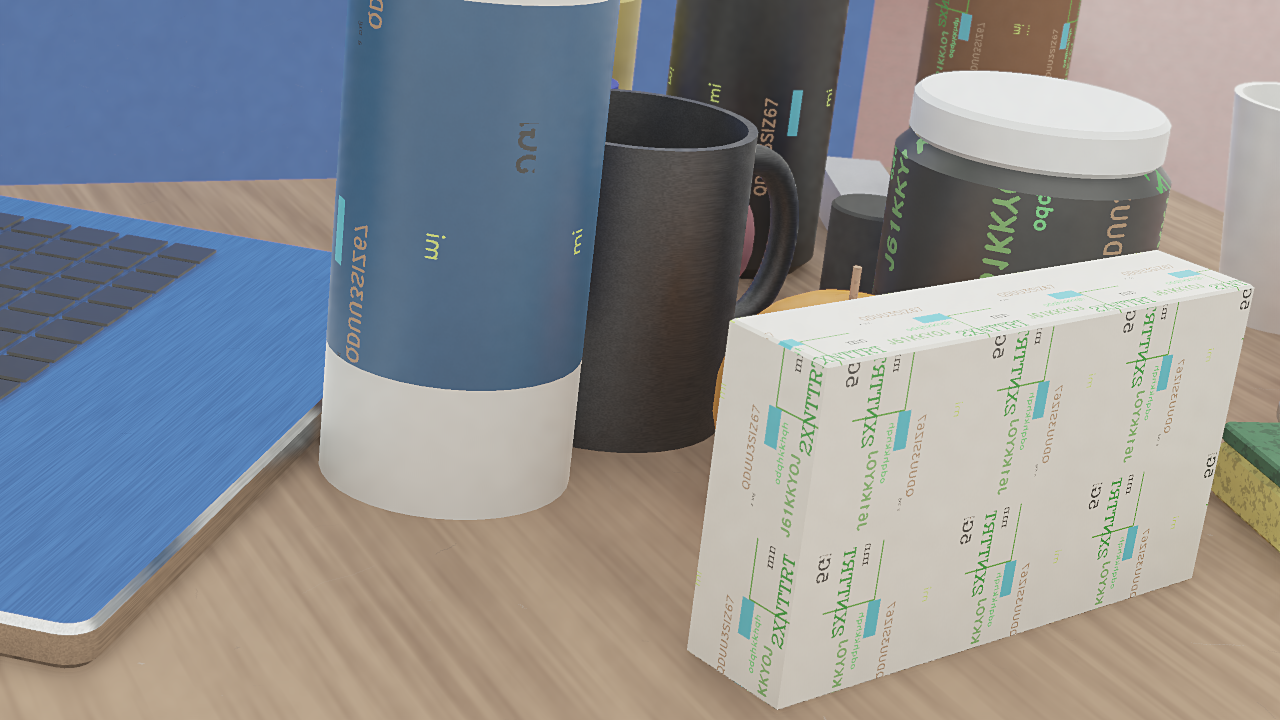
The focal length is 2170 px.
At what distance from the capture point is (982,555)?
1.871 feet

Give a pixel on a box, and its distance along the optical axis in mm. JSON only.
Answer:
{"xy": [958, 466], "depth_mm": 551}

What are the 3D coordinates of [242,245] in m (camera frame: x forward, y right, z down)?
(0.804, -0.147, -0.042)

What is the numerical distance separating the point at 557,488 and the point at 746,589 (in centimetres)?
11.8

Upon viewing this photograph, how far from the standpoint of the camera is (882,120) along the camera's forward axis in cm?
401.1

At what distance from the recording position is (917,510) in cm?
54.6

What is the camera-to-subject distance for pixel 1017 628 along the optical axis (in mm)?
592

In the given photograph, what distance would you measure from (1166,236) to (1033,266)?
0.37 m

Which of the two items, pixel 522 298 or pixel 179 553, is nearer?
pixel 179 553

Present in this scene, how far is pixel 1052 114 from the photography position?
0.67 m

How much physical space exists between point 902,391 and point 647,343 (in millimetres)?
160

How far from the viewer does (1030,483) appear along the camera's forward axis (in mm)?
573

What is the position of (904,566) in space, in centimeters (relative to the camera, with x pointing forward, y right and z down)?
(55.1, 6.7, 5.2)

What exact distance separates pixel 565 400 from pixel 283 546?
9.4 centimetres

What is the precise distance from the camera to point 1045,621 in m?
0.60

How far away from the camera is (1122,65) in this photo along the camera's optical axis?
15.688 ft

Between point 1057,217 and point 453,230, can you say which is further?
point 1057,217
